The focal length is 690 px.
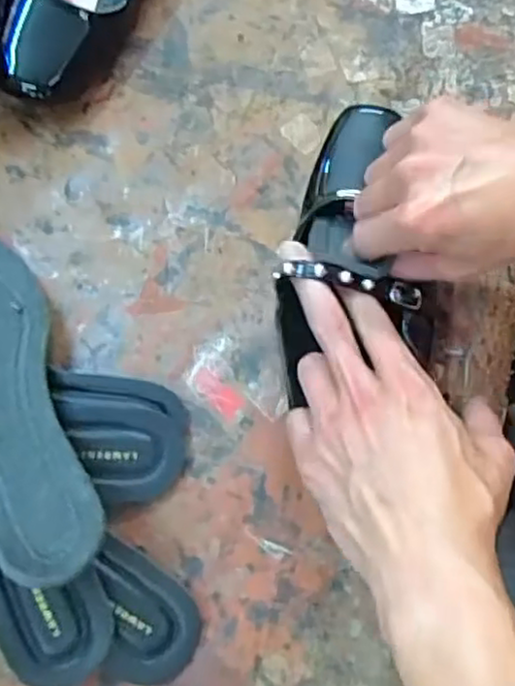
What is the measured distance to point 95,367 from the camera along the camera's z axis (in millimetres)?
441

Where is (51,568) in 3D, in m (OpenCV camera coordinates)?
(-0.092, 0.102, 0.355)

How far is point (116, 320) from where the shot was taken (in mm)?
450

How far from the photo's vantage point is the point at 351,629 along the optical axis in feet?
1.296

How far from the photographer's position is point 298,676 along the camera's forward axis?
39.1 centimetres

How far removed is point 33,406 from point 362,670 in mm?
226

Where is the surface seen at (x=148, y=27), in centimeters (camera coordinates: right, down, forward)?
(-7.9, -23.1, 49.9)

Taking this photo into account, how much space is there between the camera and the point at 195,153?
0.470 meters

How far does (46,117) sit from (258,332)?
215 mm

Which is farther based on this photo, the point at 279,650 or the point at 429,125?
the point at 279,650

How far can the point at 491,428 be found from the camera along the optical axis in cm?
36.8

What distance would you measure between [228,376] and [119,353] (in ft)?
0.221

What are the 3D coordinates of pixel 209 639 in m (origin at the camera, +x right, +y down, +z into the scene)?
(-0.023, 0.155, 0.401)

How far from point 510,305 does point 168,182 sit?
241 mm

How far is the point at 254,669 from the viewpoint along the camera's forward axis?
0.396m

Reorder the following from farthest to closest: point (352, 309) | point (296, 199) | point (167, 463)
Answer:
point (296, 199) > point (167, 463) > point (352, 309)

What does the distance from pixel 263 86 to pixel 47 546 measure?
0.313m

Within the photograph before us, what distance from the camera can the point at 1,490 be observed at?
1.280ft

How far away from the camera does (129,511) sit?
16.48 inches

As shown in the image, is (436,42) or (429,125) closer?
(429,125)

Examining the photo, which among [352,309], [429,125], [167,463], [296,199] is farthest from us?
[296,199]

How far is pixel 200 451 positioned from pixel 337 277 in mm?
133
